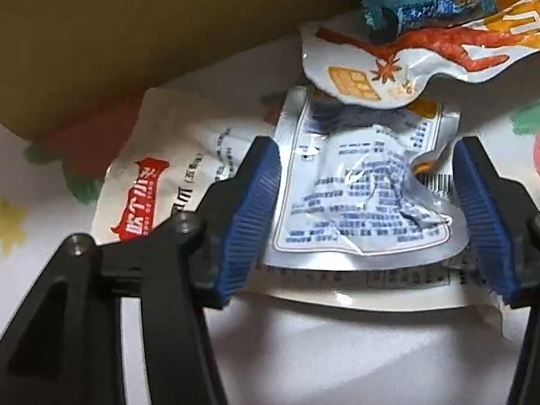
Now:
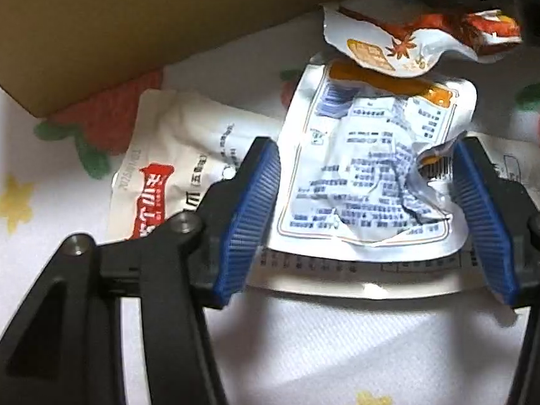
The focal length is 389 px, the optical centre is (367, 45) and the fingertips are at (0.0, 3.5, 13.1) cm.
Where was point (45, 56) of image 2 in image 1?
[27, 85]
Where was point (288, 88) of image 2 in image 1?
[271, 111]
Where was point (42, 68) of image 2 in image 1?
[29, 92]
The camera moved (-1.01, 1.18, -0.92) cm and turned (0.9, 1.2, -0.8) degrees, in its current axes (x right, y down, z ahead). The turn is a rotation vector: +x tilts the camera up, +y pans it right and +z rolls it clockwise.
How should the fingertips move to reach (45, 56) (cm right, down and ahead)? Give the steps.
Match in image 1: (27, 85)
Lens distortion: too large to triangulate
Depth: about 12.1 cm
Right of the camera: about -13.5 cm
Down from the camera: about 0.5 cm
Offset = (right, down, depth) - fingertips = (-13.5, 0.5, 12.1) - (0.0, 3.5, 13.1) = (-13.5, -3.0, -1.0) cm
If I closed now, would that point be between the fingertips? no
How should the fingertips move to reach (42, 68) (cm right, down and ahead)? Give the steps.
Match in image 1: (29, 92)
Lens distortion: too large to triangulate
Depth: about 12.4 cm
Right of the camera: about -14.1 cm
Down from the camera: about 1.0 cm
Offset = (right, down, depth) - fingertips = (-14.1, 1.0, 12.4) - (0.0, 3.5, 13.1) = (-14.1, -2.5, -0.7) cm
If I closed now, would that point be between the fingertips? no
